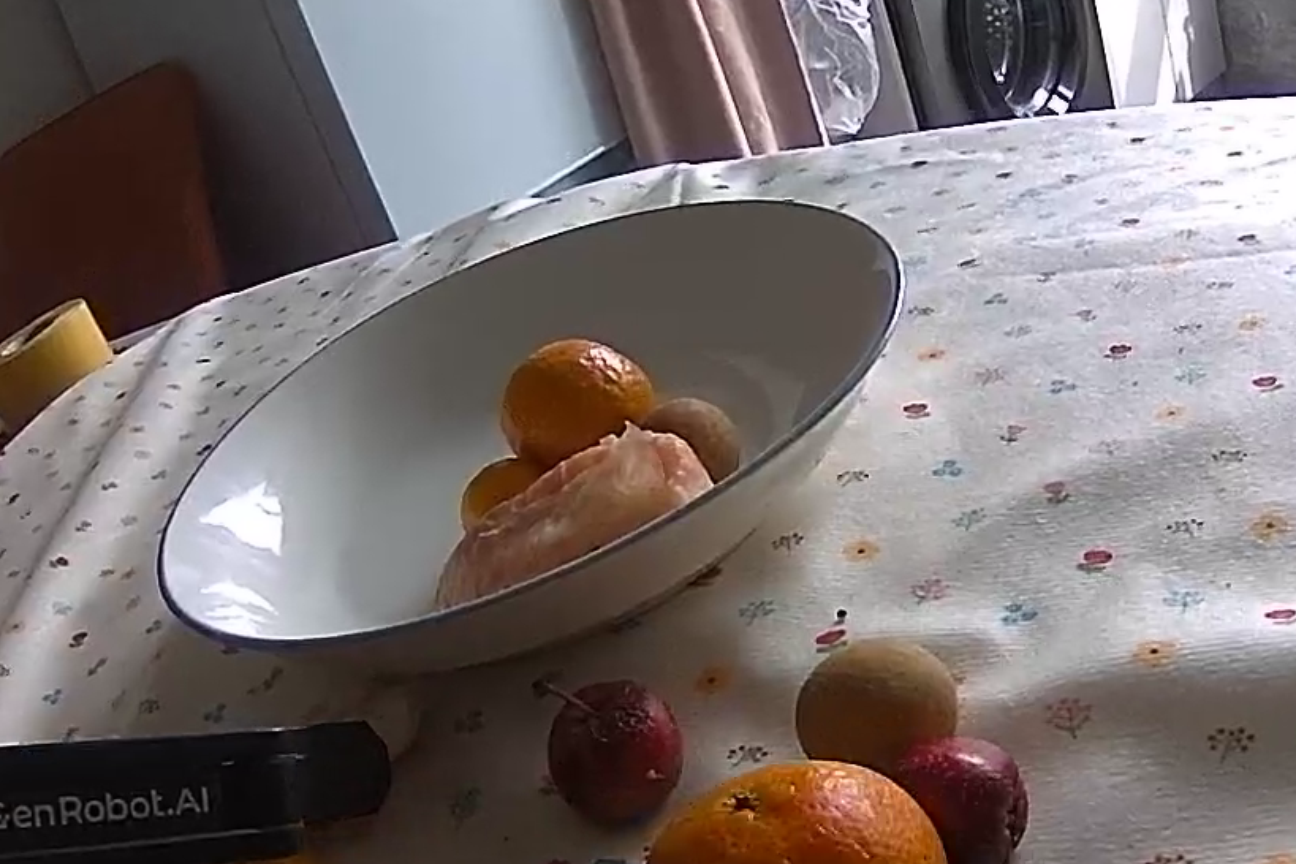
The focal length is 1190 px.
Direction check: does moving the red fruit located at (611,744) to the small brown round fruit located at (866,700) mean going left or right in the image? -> right
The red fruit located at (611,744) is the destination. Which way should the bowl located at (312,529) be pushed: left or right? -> right
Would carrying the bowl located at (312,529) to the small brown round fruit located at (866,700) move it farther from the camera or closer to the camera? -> closer
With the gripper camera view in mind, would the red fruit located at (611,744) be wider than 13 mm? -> yes
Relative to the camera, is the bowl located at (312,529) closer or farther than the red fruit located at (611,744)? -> farther
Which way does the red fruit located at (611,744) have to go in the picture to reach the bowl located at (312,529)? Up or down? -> up
